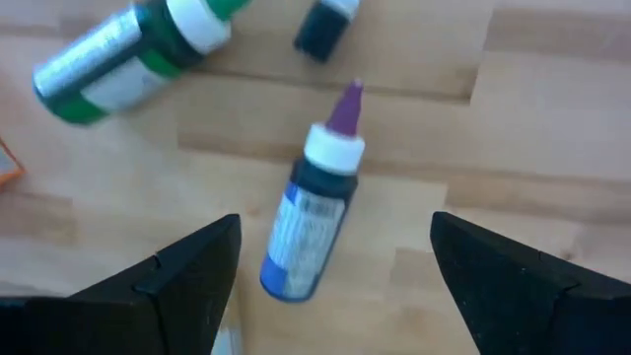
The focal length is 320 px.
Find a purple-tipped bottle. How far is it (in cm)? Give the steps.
Pixel: (313, 213)
Opposite edges: (277, 299), (360, 83)
Apparent span = √((360 − 277)² + (299 − 83)²) = 231 px
Actual span ≈ 12.3 cm
Distance from the camera = focal length × actual span / apparent span = 320 × 12.3 / 231 = 17.0 cm
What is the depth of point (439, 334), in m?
0.211
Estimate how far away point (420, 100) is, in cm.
16.0
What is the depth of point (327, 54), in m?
0.147
